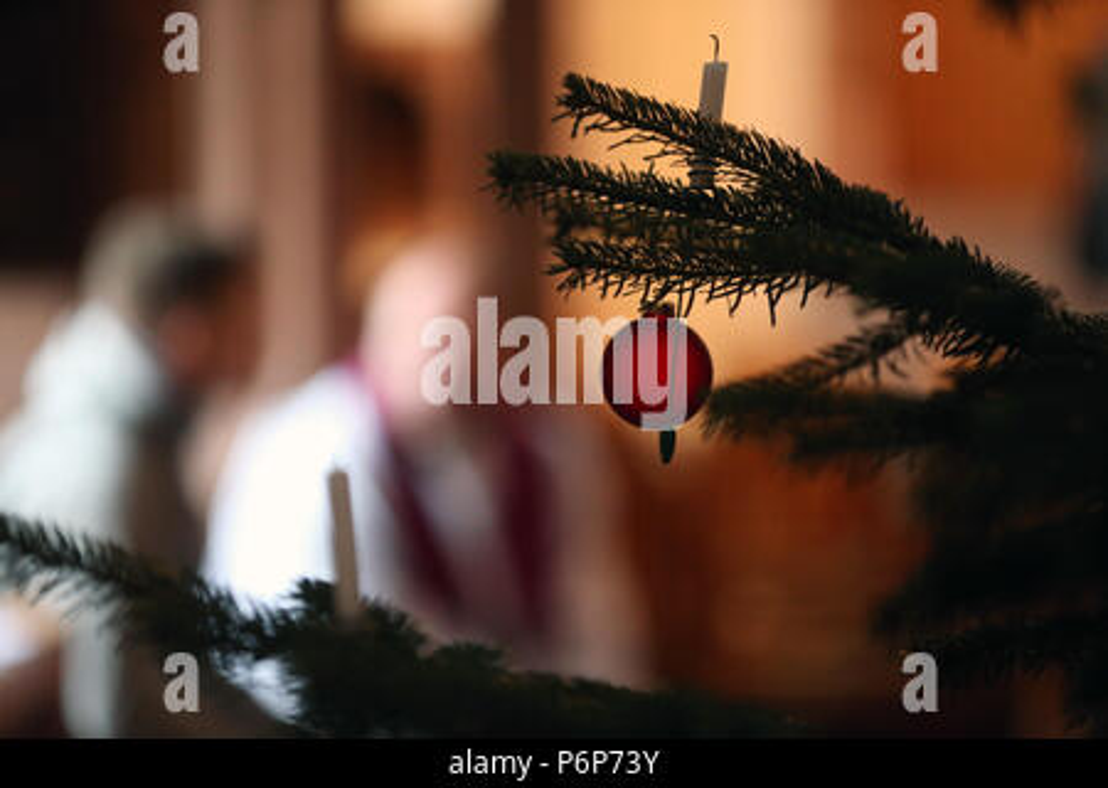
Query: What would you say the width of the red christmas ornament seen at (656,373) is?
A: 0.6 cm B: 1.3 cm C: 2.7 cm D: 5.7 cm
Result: D
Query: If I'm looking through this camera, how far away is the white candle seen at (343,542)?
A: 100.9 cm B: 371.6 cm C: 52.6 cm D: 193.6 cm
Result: A
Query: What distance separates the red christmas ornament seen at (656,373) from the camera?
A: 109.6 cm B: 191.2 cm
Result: A
